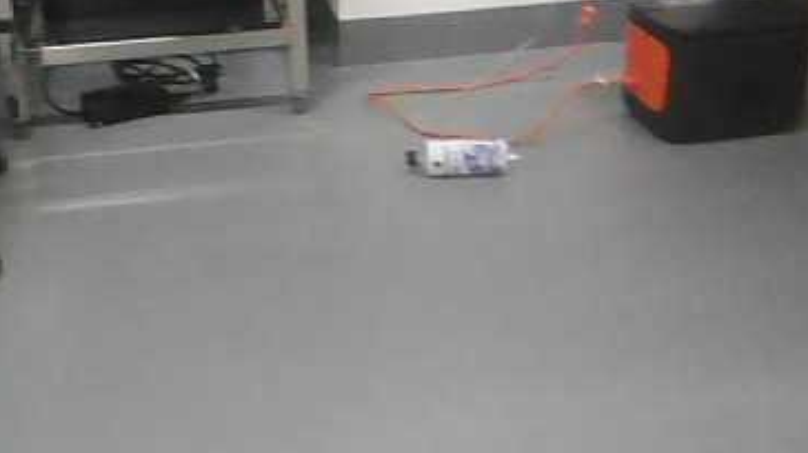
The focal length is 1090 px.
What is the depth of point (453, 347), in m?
1.559
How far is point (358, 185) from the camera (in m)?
2.021
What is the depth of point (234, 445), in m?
1.392
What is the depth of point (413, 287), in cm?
169.5
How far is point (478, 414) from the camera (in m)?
1.421
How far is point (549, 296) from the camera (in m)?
1.662
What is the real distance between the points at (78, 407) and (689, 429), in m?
0.803
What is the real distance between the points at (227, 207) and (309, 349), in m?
0.425
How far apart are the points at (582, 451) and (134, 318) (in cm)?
68.5
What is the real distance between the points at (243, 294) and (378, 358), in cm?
27.1
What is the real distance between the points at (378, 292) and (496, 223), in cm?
29.7
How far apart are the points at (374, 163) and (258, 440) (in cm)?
79.5
